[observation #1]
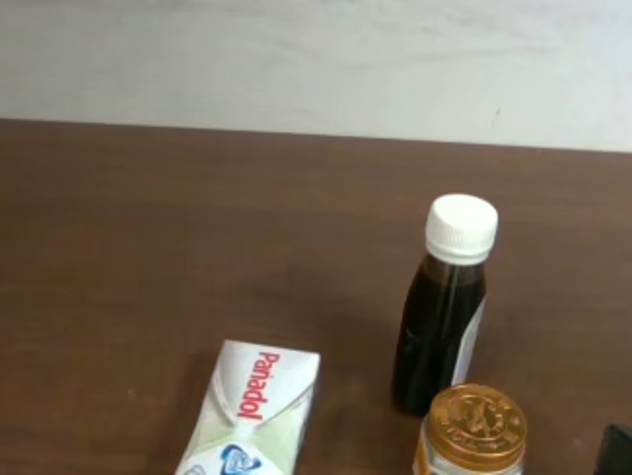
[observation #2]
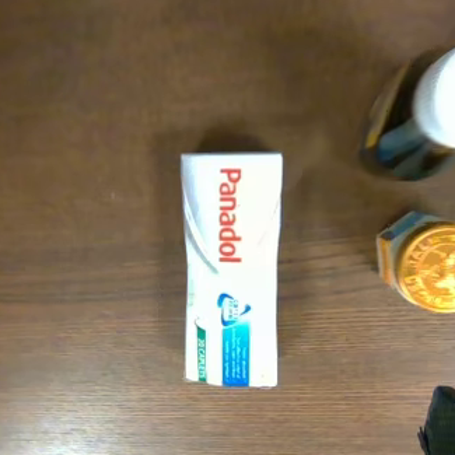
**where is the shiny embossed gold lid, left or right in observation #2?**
right

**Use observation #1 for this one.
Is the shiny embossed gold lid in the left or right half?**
right

